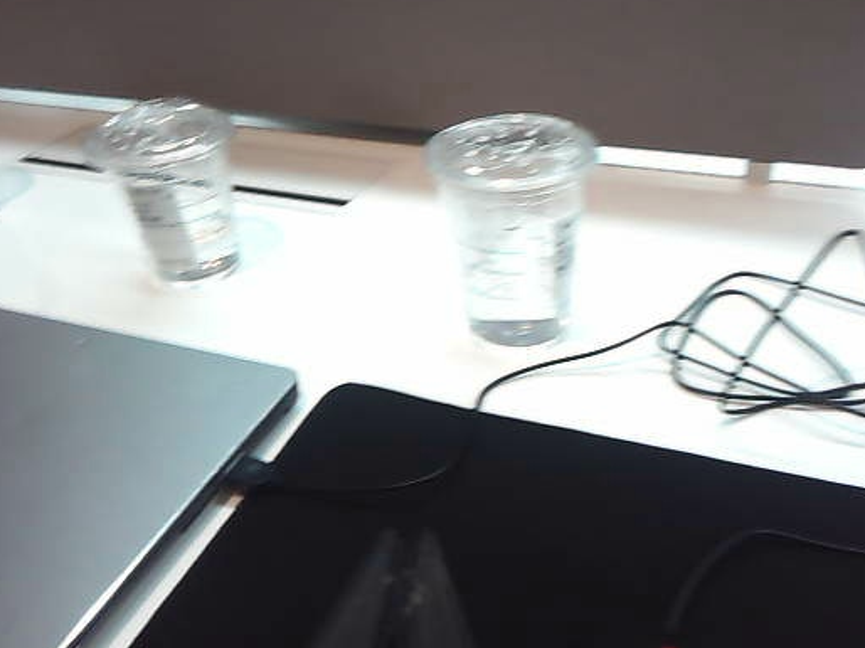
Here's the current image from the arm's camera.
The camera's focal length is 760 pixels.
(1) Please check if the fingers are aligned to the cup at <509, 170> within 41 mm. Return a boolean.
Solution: false
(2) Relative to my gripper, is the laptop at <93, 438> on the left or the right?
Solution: left
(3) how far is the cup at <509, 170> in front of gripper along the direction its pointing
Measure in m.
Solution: around 0.305 m
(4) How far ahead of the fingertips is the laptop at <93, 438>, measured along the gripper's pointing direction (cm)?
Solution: around 21.9 cm
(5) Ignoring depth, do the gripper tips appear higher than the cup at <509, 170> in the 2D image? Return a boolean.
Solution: false
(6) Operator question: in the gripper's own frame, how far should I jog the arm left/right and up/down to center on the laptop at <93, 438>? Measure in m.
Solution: 0.191 m to the left, 0.193 m down
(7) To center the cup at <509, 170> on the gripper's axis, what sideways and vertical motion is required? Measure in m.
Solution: 0.016 m to the right, 0.083 m down
